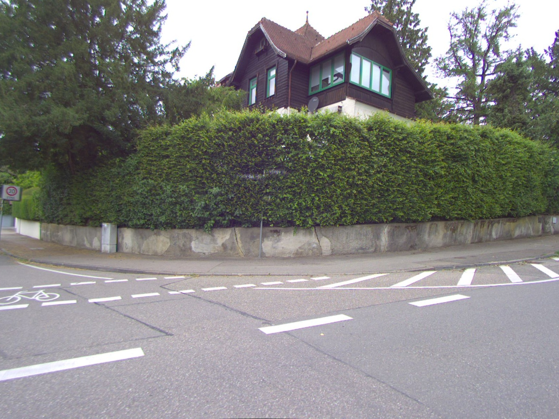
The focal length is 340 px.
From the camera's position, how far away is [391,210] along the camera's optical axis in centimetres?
1266

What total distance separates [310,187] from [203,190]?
12.5 ft

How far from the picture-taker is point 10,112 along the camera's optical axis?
34.0 ft

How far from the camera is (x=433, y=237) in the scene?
46.6 feet

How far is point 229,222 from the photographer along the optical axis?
12.3 m

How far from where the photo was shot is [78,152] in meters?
14.7

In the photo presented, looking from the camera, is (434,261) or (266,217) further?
(266,217)

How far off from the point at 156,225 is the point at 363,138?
8148 mm

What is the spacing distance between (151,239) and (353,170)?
7.95 m

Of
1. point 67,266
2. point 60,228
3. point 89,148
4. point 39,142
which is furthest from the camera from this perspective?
point 60,228

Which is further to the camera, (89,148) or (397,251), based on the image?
(89,148)

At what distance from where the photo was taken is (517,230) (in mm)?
18154

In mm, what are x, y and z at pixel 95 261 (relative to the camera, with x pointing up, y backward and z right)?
(-1617, -10869, -5979)

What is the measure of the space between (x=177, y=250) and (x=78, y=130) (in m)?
6.14

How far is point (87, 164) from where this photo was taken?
644 inches

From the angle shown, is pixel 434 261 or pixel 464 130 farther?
pixel 464 130

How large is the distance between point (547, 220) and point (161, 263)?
69.3 feet

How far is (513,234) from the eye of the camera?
17922mm

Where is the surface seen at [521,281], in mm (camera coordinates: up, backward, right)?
(-1582, -8082, 5465)

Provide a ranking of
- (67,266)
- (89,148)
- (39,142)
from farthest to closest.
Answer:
1. (89,148)
2. (39,142)
3. (67,266)

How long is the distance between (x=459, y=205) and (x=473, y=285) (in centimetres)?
769

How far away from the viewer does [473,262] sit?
10.7 meters

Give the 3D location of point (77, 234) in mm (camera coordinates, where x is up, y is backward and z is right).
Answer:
(-1140, -16139, -9773)
